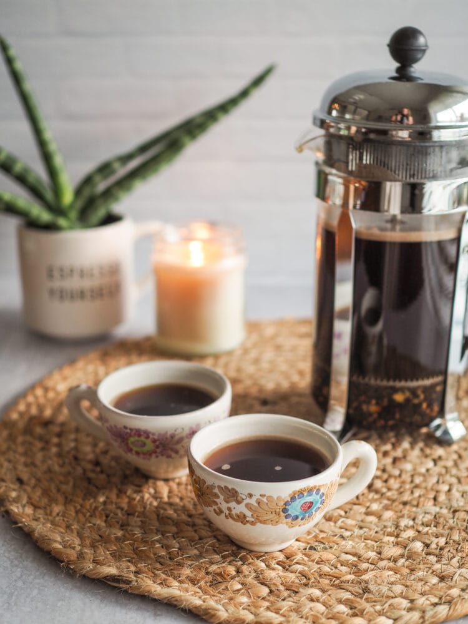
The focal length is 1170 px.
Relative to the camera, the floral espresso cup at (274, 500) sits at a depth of 60.2 cm.
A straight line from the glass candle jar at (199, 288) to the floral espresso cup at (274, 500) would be 25.3 cm long.
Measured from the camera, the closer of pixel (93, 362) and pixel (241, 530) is pixel (241, 530).
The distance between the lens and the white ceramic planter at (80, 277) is 84.0 cm.
